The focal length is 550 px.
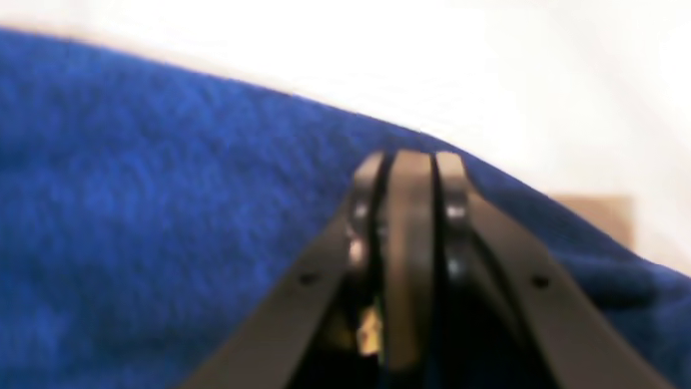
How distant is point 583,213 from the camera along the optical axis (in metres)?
0.104

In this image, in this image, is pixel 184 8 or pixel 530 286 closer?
pixel 530 286

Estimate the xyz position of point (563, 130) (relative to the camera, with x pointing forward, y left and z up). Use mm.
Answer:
(103, -43, 13)

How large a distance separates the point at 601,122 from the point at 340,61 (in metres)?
0.052

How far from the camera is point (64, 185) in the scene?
11.9cm

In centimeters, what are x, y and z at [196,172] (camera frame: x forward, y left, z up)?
(11.5, 2.9, 0.4)

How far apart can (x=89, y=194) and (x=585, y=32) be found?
0.102 meters

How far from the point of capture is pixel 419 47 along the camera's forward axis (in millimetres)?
108

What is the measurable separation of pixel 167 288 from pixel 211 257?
1.1cm

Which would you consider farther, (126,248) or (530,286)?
(126,248)

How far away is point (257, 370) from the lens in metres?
0.066

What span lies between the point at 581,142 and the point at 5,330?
0.122m

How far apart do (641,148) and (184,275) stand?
0.094m

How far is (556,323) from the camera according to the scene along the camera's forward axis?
0.068 meters

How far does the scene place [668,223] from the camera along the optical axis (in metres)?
0.100

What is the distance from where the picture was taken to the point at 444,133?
10.8 centimetres

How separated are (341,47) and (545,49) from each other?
3.9 cm

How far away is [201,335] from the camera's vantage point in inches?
4.41

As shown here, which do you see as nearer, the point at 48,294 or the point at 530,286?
the point at 530,286

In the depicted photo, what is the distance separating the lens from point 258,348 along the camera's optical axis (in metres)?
0.070

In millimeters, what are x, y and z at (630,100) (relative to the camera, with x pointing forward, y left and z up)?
(100, -55, 18)
